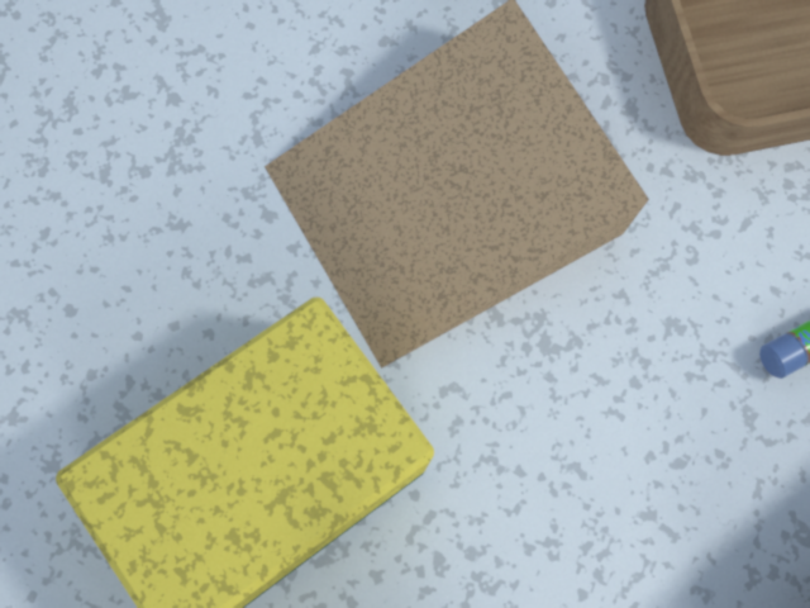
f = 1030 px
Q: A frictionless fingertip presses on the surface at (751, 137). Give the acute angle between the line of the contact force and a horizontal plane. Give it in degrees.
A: 0°
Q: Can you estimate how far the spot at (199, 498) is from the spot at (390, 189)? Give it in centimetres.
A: 12 cm
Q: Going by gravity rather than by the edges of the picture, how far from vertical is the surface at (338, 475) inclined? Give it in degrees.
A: 90°
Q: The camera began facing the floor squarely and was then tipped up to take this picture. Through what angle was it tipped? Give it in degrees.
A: 16°
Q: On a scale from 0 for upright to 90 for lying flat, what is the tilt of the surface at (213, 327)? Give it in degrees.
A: 90°
